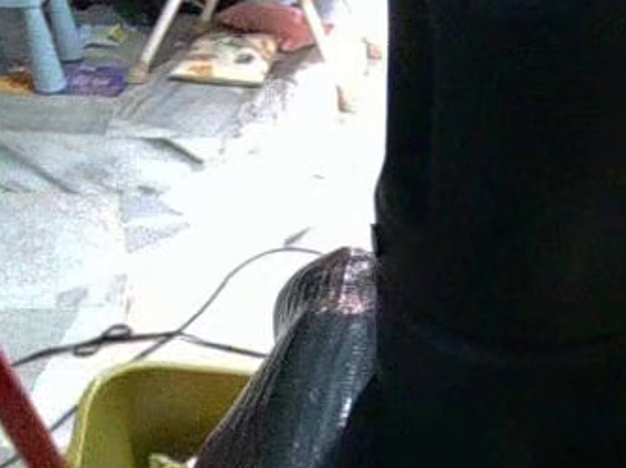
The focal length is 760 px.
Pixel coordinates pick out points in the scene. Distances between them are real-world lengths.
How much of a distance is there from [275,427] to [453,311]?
1.8cm

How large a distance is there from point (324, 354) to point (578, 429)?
0.02m

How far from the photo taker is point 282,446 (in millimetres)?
61

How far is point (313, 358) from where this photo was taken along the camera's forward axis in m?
0.07

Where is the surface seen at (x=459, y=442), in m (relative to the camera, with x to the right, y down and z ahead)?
(0.012, 0.017, 0.060)

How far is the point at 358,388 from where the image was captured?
65 millimetres

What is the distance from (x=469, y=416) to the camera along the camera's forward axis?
5.9cm

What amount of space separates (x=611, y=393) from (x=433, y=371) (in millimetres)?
14

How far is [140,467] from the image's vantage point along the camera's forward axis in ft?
2.29

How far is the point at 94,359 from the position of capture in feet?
4.09

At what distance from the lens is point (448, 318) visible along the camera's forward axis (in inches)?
2.22

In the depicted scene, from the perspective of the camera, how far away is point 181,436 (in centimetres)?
69.7

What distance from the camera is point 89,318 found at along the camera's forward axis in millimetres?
1332

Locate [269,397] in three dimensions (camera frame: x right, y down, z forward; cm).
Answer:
(-0.4, 1.4, 6.6)

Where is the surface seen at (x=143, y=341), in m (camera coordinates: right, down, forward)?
(-0.271, 0.175, 1.284)
